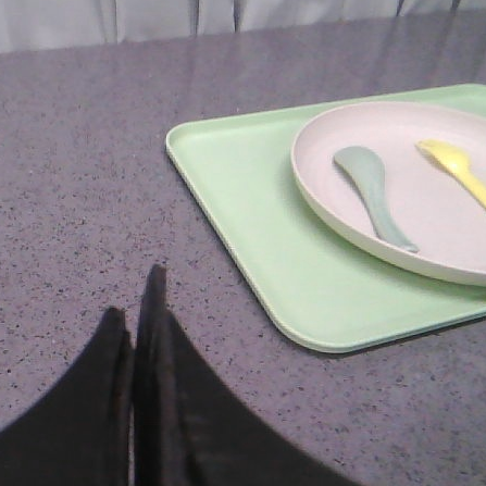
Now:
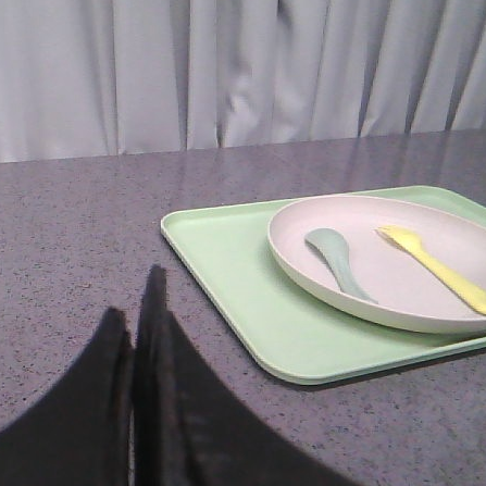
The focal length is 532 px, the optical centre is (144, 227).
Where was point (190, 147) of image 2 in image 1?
[202, 32]
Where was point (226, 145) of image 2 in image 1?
[244, 28]
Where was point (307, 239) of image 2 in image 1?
[335, 161]
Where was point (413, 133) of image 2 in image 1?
[461, 10]
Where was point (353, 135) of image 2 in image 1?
[392, 13]
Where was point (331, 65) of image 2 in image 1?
out of view
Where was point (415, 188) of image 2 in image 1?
[462, 87]
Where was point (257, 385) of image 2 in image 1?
[273, 351]
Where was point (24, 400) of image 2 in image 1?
[9, 372]
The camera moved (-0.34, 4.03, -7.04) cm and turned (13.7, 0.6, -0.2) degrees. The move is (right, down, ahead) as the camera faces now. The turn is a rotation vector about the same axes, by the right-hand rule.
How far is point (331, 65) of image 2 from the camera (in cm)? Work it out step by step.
Match in image 1: out of view, so can't triangulate
Depth by eye ≈ 83.9 cm
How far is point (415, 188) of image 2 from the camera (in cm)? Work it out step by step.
Match in image 1: (462, 87)
Lens distortion: small
With the camera's turn undone = (462, 87) rotated by (-13.7, -0.6, 0.2) degrees = (445, 219)
Shift in y = 219 − 188 = 31 px
Pixels from centre = 219 − 227 = -8 px
Depth = (focal length × move down − pixels from centre × move ahead) ÷ shift = (532 × 4.03 − (-8) × (-7.04)) ÷ 31 = (2143.96 − 56.32) ÷ 31 = 2087.64 ÷ 31 = 67.3 cm
